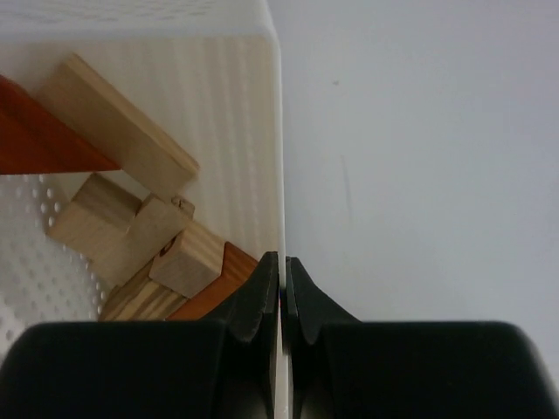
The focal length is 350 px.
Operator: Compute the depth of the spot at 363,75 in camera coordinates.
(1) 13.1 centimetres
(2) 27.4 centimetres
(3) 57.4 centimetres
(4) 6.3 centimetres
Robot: (3) 57.4 centimetres
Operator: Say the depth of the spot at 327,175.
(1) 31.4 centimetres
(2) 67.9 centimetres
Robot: (2) 67.9 centimetres
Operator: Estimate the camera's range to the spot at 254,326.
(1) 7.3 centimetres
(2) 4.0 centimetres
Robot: (1) 7.3 centimetres
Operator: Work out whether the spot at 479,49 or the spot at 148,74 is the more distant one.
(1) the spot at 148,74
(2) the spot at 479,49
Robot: (2) the spot at 479,49
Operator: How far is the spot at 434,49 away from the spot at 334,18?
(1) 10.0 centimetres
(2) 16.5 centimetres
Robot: (2) 16.5 centimetres
